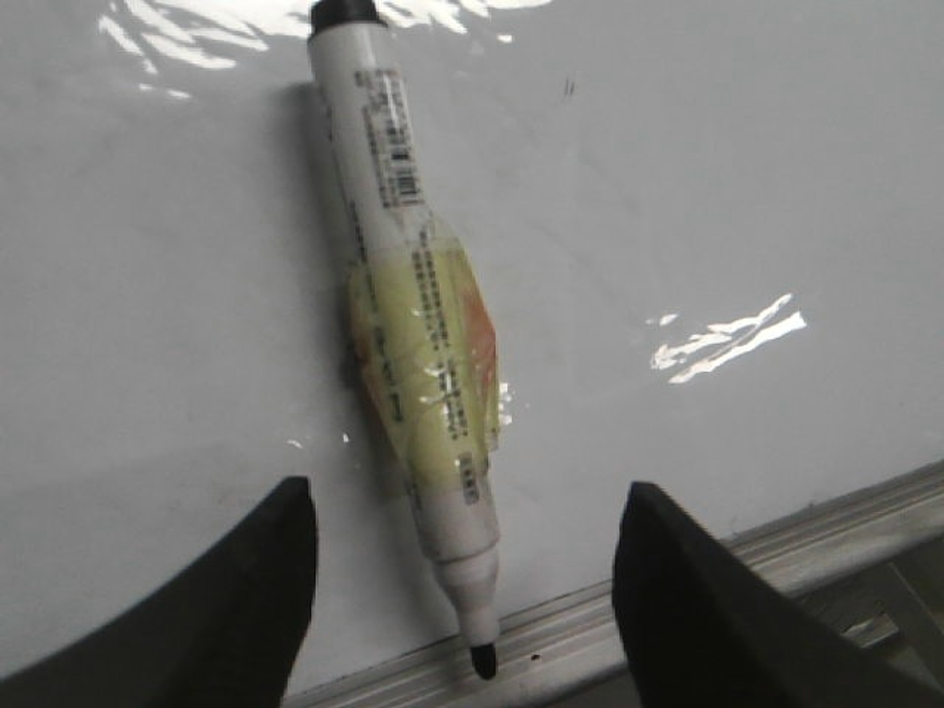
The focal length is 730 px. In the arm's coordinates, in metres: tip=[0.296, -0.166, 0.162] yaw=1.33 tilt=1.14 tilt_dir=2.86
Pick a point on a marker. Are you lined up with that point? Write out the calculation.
Marker: at (421, 325)
Where the gripper would land, going straight down: (445, 626)
Offset right in the image ≈ -0.011 m
Offset up in the image ≈ 0.036 m
Image right, in the arm's axes = (cos(yaw), sin(yaw)) = (cos(1.33), sin(1.33)) = (0.238, 0.971)
Image up, in the arm's axes = (-sin(yaw), cos(yaw)) = (-0.971, 0.238)
Move = offset right * image right + offset up * image up = -0.011 * (0.238, 0.971) + 0.036 * (-0.971, 0.238) = (-0.038, -0.002) m
Goal = tip + move = (0.296, -0.166) + (-0.038, -0.002) = (0.258, -0.168) m
Distance to move = sqrt((-0.038)^2 + (-0.002)^2) = 0.038 m
Lined up (within 0.02 m)? 0.038 >= 0.02, so no
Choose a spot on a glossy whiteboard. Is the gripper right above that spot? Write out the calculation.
Glossy whiteboard: at (689, 191)
Where the gripper would land, going straight down: (445, 626)
Offset right in the image ≈ 0.055 m
Offset up in the image ≈ 0.098 m
Image right, in the arm's axes = (cos(yaw), sin(yaw)) = (cos(1.33), sin(1.33)) = (0.238, 0.971)
Image up, in the arm's axes = (-sin(yaw), cos(yaw)) = (-0.971, 0.238)
Move = offset right * image right + offset up * image up = 0.055 * (0.238, 0.971) + 0.098 * (-0.971, 0.238) = (-0.082, 0.077) m
Goal = tip + move = (0.296, -0.166) + (-0.082, 0.077) = (0.214, -0.089) m
Distance to move = sqrt((-0.082)^2 + 0.077^2) = 0.112 m
Lined up (within 0.02 m)? 0.112 >= 0.02, so no
